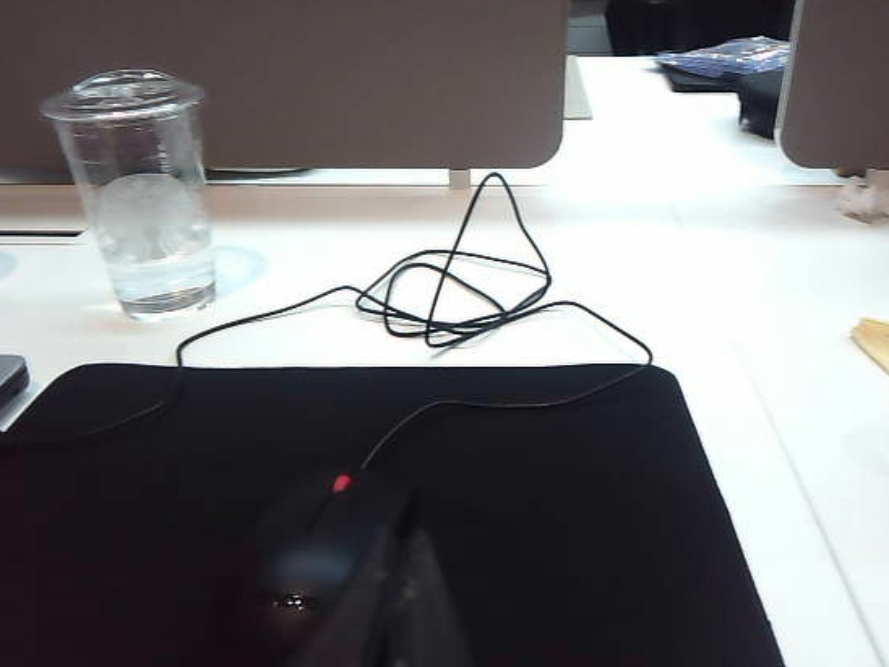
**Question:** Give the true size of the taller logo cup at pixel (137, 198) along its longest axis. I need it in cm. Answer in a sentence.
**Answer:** The physical length of the taller logo cup at pixel (137, 198) comes to roughly 16 cm.

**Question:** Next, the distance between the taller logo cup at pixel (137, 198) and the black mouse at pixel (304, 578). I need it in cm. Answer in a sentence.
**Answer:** The taller logo cup at pixel (137, 198) and the black mouse at pixel (304, 578) sit about 29 cm from each other.

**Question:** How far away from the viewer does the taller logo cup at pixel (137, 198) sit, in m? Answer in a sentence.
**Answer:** From where the picture was taken, the taller logo cup at pixel (137, 198) is about 0.46 m away.

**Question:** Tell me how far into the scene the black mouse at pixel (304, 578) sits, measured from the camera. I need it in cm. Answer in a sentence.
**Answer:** The distance from the camera to the black mouse at pixel (304, 578) is 26 cm.

